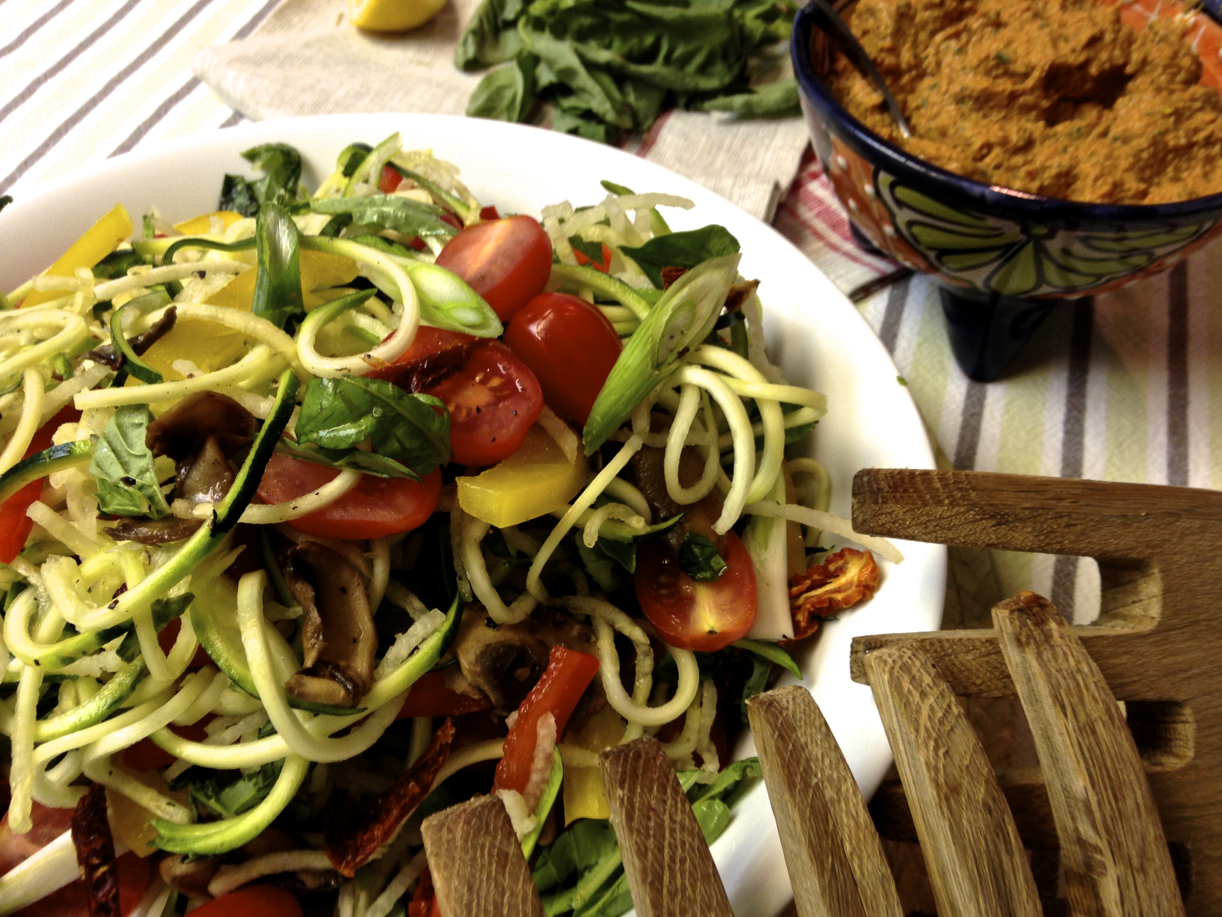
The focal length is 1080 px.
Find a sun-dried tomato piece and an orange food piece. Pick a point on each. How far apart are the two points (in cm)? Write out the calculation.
Sun-dried tomato piece: pixel (383, 810), depth ~ 20.1 cm
Orange food piece: pixel (831, 588), depth ~ 21.5 cm
Gap in the image plane ~ 9.5 cm
Depth gap = 21.5 - 20.1 = 1.4 cm
Total distance = sqrt(gap in the image plane**2 + depth gap**2) = sqrt(9.5**2 + 1.4**2) = 9.6 cm
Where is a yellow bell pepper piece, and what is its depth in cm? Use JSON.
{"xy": [523, 483], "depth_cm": 19.8}
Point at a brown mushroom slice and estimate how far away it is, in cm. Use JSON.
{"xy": [331, 628], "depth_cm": 19.5}
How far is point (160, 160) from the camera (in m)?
0.28
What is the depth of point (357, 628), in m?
0.20
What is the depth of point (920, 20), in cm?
28.4
